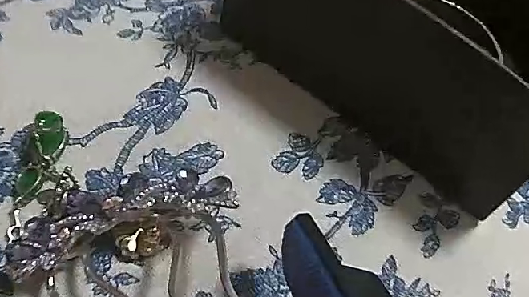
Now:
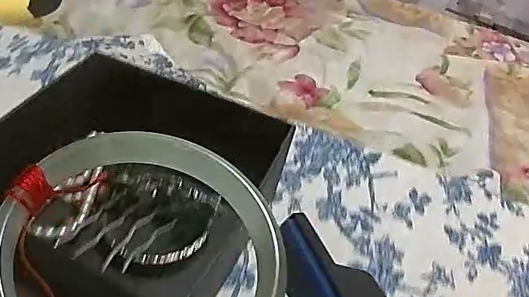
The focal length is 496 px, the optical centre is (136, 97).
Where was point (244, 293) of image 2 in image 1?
out of view
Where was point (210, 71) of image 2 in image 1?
out of view
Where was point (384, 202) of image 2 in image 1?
out of view
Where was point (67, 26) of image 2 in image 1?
out of view
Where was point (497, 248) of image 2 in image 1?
out of view
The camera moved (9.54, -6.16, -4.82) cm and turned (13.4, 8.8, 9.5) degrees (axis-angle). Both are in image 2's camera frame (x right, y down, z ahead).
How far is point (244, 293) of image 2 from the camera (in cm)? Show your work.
Same point in image 1: out of view, so can't triangulate
Estimated depth ≈ 22.9 cm
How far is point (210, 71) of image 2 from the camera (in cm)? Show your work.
Same point in image 1: out of view, so can't triangulate
Estimated depth ≈ 88.9 cm
